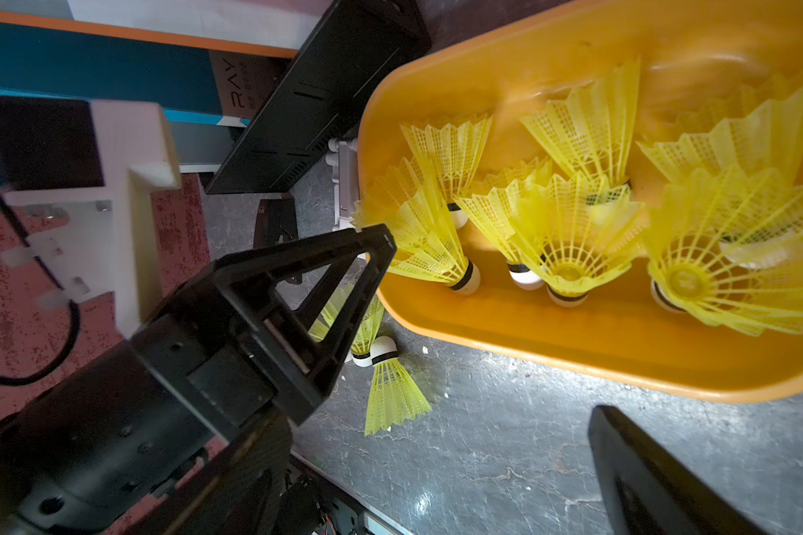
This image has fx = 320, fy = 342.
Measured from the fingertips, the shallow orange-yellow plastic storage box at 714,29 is 0.197m away.
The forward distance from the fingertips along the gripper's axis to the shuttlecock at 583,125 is 0.104m.
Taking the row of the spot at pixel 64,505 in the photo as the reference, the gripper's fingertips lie above it.
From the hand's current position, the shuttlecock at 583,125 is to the right.
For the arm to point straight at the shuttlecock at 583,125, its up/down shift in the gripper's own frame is 0.068m up.
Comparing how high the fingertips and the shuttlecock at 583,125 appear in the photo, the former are lower.
